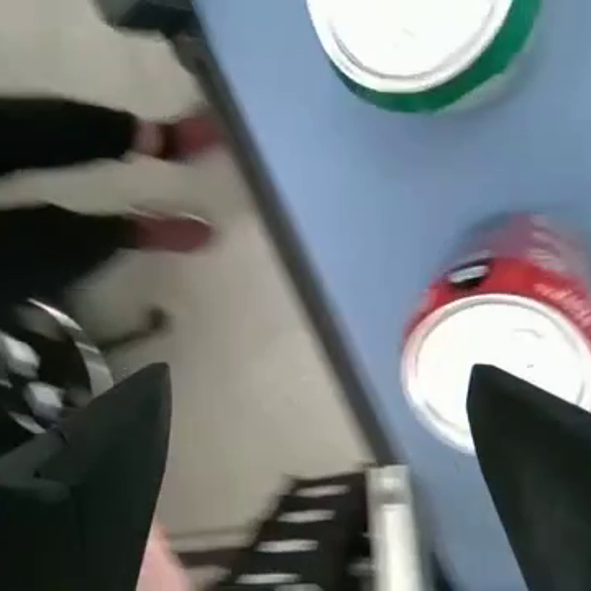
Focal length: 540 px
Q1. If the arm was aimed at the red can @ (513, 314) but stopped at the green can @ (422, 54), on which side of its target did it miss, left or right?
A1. Left

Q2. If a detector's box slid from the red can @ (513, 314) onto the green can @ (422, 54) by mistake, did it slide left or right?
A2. Left

